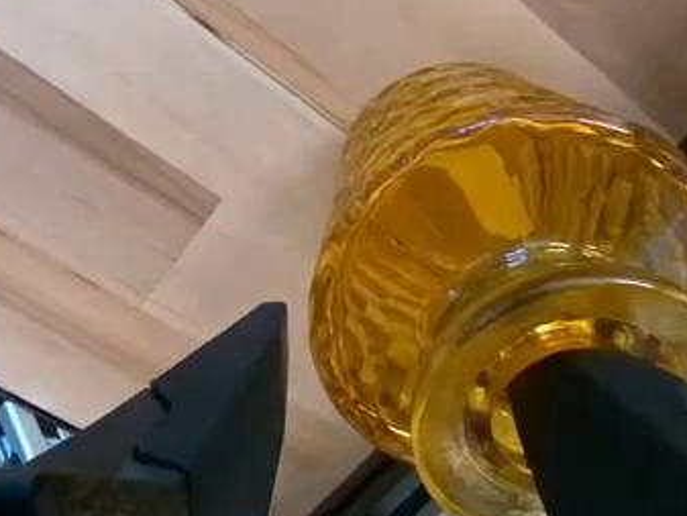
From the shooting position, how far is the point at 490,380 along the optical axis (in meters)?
0.087

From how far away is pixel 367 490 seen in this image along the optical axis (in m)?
0.218

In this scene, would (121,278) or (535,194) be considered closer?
(535,194)

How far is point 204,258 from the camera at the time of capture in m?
0.183

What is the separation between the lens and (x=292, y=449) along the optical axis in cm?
21.7

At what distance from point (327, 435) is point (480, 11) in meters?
0.136

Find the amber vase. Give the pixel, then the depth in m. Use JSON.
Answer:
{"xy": [496, 235], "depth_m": 0.096}

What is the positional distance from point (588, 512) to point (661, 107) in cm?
12.3

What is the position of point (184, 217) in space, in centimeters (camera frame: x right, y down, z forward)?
(-4.3, -1.1, 17.7)

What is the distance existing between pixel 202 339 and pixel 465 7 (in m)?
0.117

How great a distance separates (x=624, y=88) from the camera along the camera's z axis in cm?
16.7

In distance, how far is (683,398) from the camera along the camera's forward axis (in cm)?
7.1

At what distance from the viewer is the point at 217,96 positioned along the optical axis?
0.163 meters

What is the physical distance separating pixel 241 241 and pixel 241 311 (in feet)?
0.074

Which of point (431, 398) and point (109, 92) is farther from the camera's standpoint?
point (109, 92)

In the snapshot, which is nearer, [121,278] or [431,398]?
[431,398]

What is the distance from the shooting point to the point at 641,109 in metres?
0.170

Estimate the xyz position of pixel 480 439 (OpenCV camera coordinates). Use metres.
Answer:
(0.018, 0.024, 0.090)
